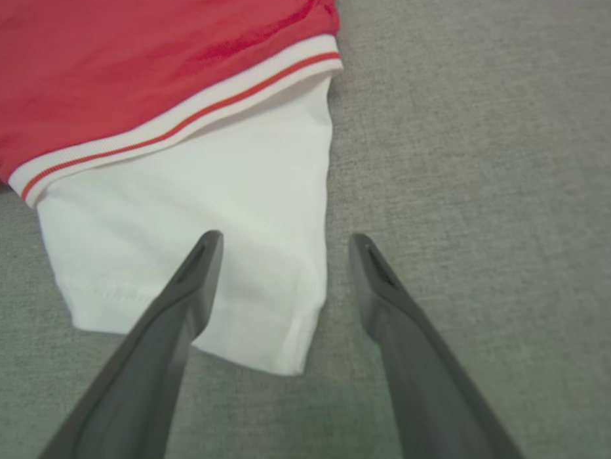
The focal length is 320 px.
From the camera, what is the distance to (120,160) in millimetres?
137

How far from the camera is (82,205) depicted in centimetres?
12.9

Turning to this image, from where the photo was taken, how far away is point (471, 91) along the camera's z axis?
13.8 centimetres

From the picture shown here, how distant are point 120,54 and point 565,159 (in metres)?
0.217

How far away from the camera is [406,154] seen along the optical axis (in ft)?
0.426

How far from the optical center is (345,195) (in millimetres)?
126

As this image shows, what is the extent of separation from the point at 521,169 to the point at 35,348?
20.1cm

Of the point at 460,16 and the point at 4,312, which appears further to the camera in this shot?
the point at 460,16

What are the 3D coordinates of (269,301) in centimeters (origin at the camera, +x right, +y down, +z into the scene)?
(-1.3, 2.5, 11.3)

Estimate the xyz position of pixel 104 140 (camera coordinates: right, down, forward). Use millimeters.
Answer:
(-92, -41, 141)

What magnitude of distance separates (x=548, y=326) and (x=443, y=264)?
0.036m

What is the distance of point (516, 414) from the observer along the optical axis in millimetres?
97

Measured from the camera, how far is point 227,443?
0.102 metres

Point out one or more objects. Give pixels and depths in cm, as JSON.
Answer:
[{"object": "white sleeve", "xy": [185, 228], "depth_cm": 12.6}]

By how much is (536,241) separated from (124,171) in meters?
0.163

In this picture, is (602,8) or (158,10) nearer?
(602,8)

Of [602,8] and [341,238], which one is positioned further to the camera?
[602,8]

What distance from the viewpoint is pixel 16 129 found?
145 mm
